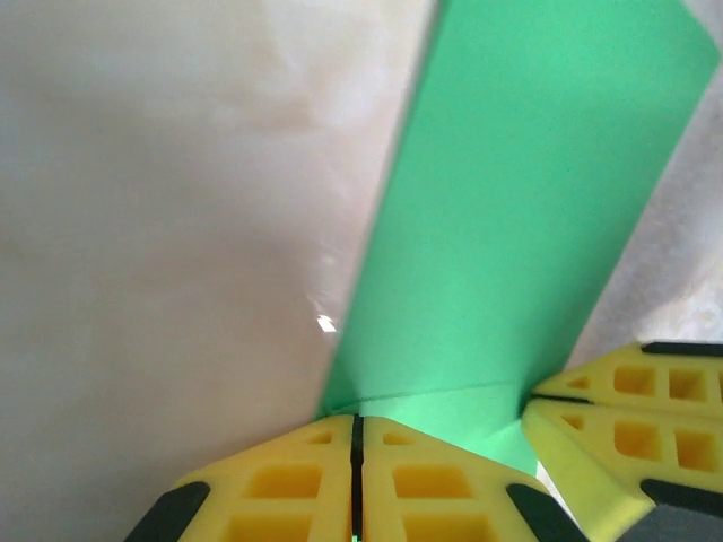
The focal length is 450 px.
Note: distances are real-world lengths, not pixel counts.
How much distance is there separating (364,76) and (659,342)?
12.2 cm

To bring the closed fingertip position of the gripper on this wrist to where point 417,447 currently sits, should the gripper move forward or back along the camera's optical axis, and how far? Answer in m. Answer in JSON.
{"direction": "back", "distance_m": 0.019}

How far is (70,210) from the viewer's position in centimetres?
5.1

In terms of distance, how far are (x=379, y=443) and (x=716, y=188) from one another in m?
0.168

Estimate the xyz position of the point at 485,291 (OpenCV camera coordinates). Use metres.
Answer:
(0.030, 0.004, 0.103)

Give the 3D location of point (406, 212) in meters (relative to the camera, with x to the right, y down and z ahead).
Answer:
(0.009, -0.011, 0.080)

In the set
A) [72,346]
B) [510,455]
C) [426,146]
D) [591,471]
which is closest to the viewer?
[72,346]

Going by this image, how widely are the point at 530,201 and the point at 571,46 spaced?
0.032m

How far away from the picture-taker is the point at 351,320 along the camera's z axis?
83 millimetres

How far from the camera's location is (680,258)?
0.170 meters

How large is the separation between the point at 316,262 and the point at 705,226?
0.575 ft

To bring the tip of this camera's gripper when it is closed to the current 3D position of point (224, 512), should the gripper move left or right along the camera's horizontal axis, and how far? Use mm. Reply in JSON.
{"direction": "left", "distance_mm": 18}

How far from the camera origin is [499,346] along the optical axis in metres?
0.116

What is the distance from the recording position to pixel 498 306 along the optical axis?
10.9cm

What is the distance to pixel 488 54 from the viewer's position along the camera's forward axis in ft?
0.254

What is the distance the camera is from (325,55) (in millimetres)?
61

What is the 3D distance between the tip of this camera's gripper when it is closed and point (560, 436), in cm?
6.4

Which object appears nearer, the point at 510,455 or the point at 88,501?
the point at 88,501

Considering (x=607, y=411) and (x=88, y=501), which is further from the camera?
(x=607, y=411)

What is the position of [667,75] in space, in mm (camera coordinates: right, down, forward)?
(81, -52, 114)

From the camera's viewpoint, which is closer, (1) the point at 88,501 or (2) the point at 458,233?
(1) the point at 88,501

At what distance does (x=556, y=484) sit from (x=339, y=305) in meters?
0.098

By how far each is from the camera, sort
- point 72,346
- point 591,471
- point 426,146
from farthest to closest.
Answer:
point 591,471 → point 426,146 → point 72,346

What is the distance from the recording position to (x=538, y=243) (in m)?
0.108

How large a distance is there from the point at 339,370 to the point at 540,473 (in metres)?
0.124

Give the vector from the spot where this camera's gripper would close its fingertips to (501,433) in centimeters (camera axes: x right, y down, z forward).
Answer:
(4.4, 1.4, 4.2)

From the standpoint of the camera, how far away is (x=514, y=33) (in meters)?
0.079
